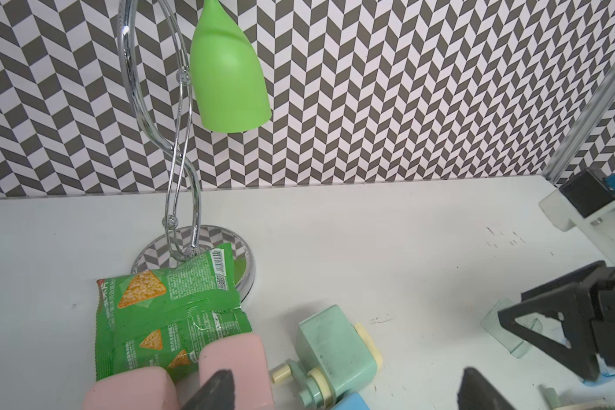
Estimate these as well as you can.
the sage-green sharpener at [339, 363] range from camera: 298 mm
the pink sharpener at [236, 352] distance along gripper axis: 113 mm
the pink sharpener at [236, 352] horizontal offset from tool tip: left by 82 mm
the sage-green sharpener at [339, 363] left/right from fingers: right by 7 mm
